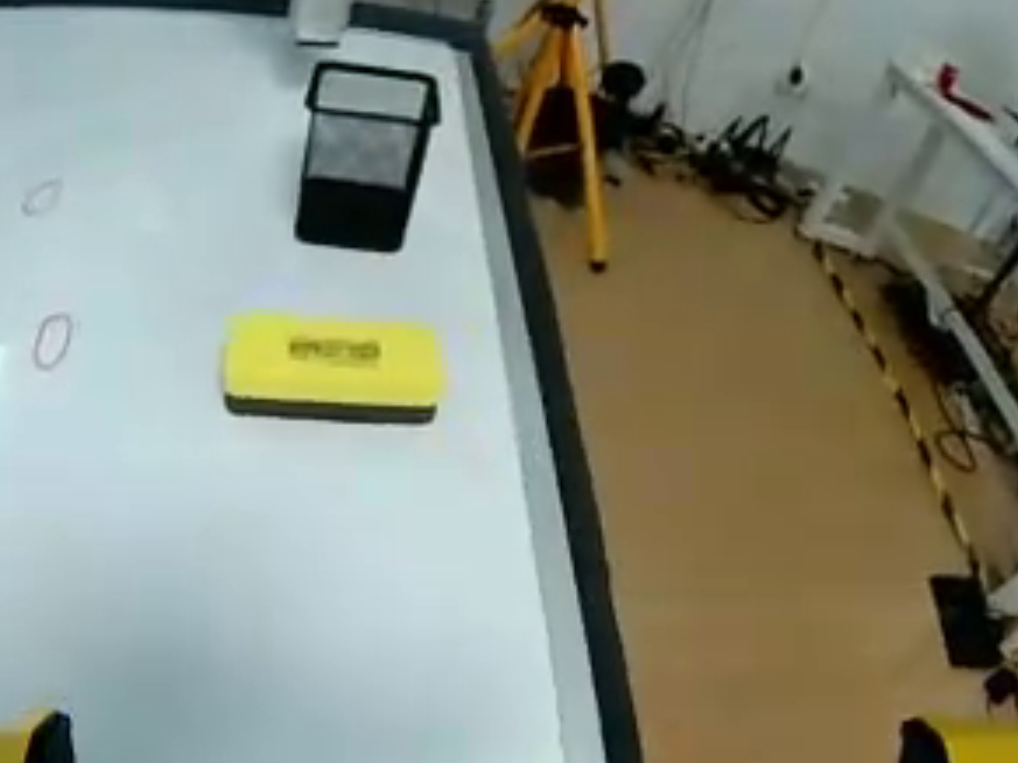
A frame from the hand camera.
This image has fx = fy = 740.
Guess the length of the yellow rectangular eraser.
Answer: It's 0.107 m long.
